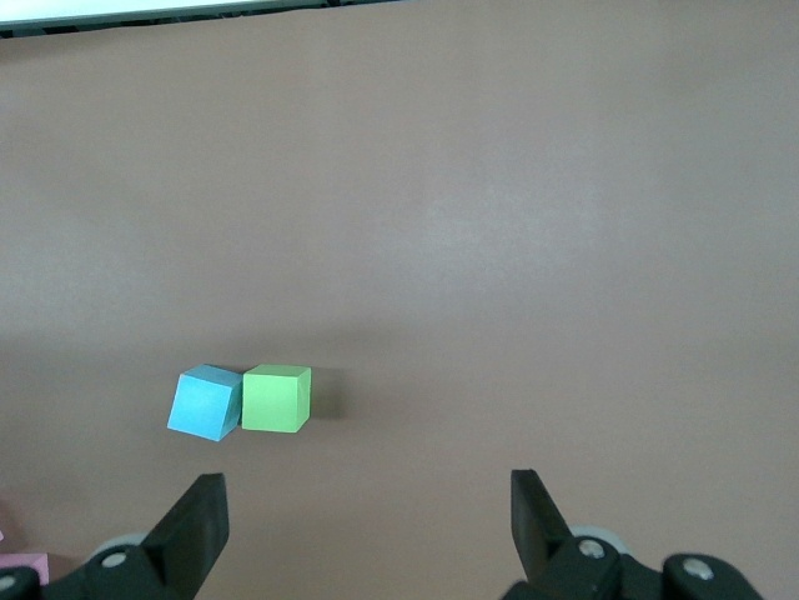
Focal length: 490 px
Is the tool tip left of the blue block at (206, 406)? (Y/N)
N

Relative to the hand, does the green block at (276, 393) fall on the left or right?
left

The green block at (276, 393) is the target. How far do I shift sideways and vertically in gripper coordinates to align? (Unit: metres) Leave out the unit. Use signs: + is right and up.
-0.119, -0.076

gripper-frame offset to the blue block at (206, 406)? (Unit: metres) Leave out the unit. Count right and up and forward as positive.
-0.195, -0.093, 0.345

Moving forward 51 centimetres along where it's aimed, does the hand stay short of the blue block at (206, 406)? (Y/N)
N

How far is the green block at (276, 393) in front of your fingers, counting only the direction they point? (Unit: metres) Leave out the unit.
0.342

